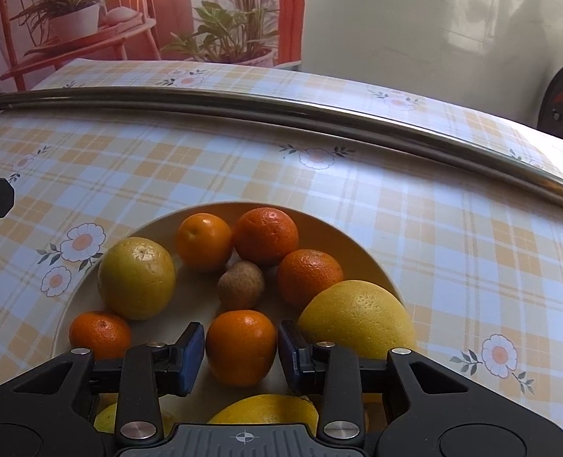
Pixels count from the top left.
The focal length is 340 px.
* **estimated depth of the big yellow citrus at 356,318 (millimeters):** 144
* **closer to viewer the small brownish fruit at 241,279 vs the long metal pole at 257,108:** small brownish fruit
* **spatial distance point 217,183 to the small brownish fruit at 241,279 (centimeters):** 11.4
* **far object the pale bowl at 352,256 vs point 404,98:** point 404,98
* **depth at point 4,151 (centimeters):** 32.0
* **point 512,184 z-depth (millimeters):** 277
